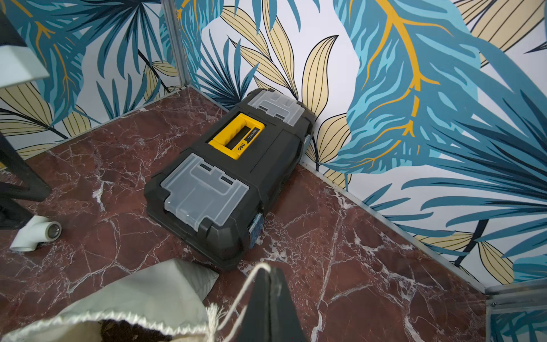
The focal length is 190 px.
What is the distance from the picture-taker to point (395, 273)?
0.475 metres

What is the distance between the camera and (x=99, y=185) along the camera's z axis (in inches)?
19.80

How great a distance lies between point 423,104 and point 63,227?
0.814 metres

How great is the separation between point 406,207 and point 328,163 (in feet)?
0.781

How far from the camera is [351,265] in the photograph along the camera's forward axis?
47.1 centimetres

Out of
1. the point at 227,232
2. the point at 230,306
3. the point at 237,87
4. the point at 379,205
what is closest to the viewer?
the point at 227,232

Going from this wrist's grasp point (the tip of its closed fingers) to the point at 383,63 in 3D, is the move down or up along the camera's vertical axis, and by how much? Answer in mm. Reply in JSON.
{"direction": "up", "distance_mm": 248}

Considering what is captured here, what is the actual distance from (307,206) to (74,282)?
1.758ft

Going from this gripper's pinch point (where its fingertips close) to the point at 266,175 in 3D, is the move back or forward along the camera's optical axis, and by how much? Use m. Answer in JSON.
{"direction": "forward", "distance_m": 0.273}

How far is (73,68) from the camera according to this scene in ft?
1.808

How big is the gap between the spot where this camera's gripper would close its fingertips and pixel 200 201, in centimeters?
25.0

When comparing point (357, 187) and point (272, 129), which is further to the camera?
point (357, 187)

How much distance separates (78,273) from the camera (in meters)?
0.389

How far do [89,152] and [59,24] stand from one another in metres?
0.307

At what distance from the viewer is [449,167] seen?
1.357 feet

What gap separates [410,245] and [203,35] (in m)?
0.866

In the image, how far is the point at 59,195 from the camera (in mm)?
474

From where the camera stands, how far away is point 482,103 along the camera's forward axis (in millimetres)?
333

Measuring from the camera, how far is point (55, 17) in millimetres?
477

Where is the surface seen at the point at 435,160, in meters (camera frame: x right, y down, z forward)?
(0.368, -0.015, 0.424)

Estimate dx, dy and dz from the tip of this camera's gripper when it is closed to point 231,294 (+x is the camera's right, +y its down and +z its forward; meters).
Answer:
(-0.079, 0.197, 0.309)

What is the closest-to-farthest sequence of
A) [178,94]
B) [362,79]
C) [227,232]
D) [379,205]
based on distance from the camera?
[227,232] < [362,79] < [379,205] < [178,94]

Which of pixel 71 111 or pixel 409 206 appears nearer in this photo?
pixel 409 206

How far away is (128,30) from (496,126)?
0.951 meters

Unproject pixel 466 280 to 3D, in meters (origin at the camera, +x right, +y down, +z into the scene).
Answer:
(0.519, 0.277, 0.504)

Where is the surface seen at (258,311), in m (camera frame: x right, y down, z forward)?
(-0.004, 0.046, 0.066)

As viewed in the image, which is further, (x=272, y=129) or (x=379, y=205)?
(x=379, y=205)
